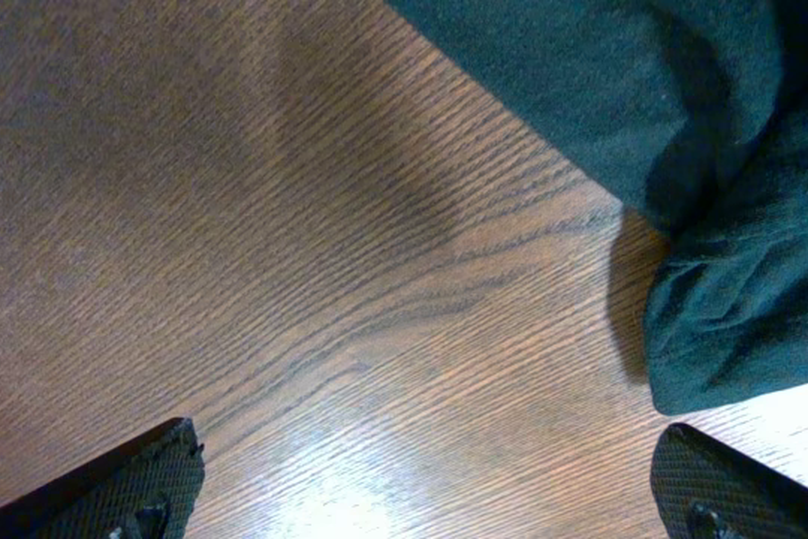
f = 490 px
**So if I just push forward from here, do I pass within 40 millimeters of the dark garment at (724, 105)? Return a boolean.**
false

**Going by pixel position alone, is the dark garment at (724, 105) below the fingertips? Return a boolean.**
false

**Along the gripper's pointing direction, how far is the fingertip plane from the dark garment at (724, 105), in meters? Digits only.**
0.047

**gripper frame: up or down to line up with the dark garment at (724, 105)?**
up

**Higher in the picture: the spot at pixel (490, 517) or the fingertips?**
the fingertips

